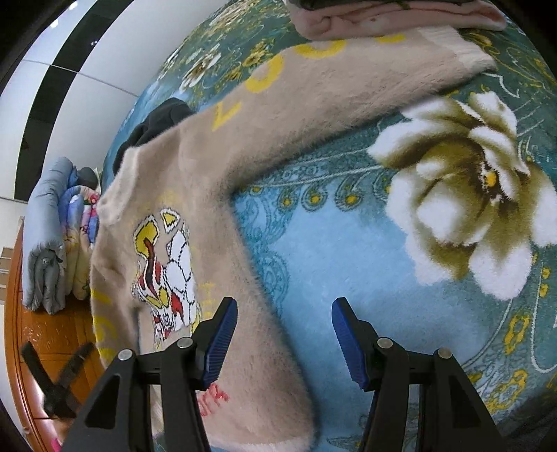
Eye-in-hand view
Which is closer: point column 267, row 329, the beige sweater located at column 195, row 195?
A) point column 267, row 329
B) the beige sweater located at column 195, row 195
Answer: A)
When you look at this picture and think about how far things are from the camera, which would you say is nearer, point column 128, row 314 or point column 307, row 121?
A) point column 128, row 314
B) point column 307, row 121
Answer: B)
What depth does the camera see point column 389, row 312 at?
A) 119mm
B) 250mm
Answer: A)
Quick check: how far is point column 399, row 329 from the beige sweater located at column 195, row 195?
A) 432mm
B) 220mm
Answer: B)
